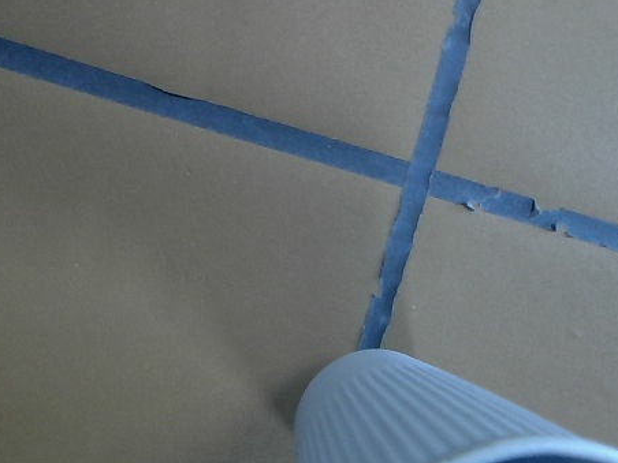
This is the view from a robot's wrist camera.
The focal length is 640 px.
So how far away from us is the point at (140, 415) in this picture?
23.0 centimetres
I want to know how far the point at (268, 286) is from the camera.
23.4 centimetres
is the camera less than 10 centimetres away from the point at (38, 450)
no
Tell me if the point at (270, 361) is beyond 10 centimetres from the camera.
yes
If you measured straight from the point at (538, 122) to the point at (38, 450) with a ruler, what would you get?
22.1 centimetres
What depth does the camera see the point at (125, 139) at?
22.0 centimetres
